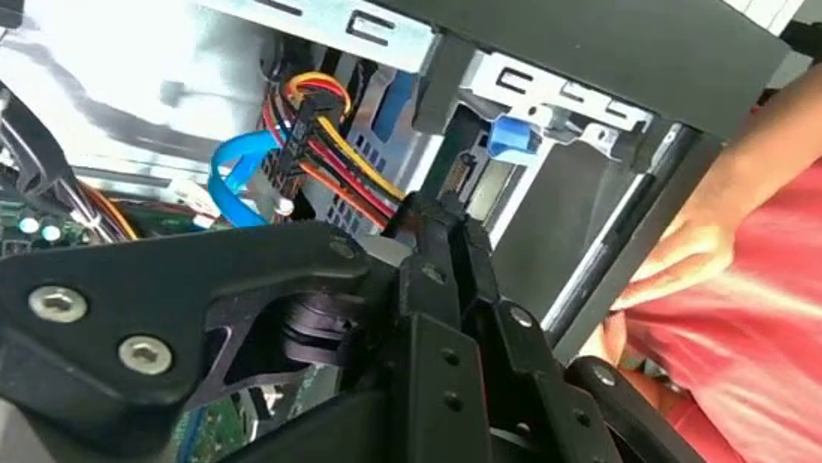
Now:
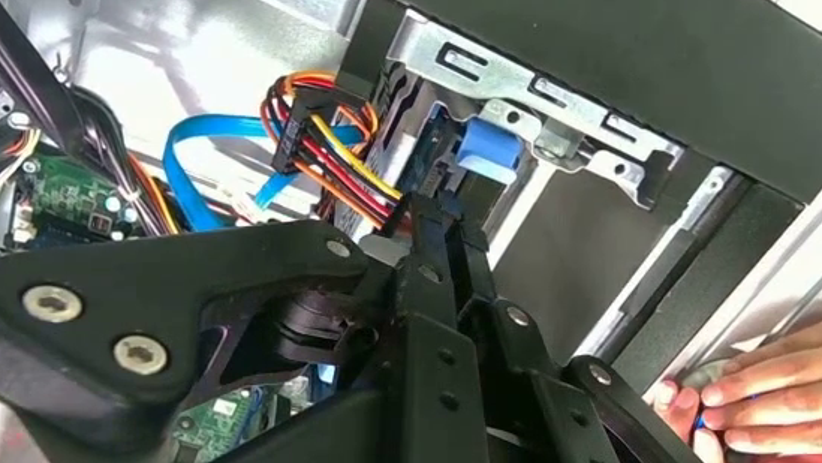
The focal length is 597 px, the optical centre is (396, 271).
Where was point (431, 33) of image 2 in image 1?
[494, 61]
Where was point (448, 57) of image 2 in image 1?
[505, 78]
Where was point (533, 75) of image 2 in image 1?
[565, 82]
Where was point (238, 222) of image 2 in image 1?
[202, 220]
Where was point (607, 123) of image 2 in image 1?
[609, 107]
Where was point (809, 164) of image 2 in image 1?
[733, 113]
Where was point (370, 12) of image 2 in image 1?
[445, 49]
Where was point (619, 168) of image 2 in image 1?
[601, 134]
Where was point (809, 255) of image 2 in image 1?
hidden
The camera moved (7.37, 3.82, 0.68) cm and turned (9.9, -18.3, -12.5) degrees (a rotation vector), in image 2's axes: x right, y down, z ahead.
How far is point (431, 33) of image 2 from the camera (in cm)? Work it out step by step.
In image 1: (494, 61)
Lens distortion: small
Without the rotation = (494, 61) rotated by (-9.9, 18.3, 12.5) degrees = (735, 203)
Disparity in x = 735 - 431 = 304 px
Pixels from centre = 735 - 396 = 339 px
Depth = (focal length * move right - pixels from centre * move ahead) / disparity = (597 * 7.37 - 339 * 0.68) / 304 = (4399.89 - 230.52) / 304 = 4169.37 / 304 = 13.7 cm
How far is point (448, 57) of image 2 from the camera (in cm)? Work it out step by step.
In image 1: (505, 78)
Lens distortion: small
Without the rotation = (505, 78) rotated by (-9.9, 18.3, 12.5) degrees = (746, 222)
Disparity in x = 746 - 448 = 298 px
Pixels from centre = 746 - 396 = 350 px
Depth = (focal length * move right - pixels from centre * move ahead) / disparity = (597 * 7.37 - 350 * 0.68) / 298 = (4399.89 - 238) / 298 = 4161.89 / 298 = 14.0 cm
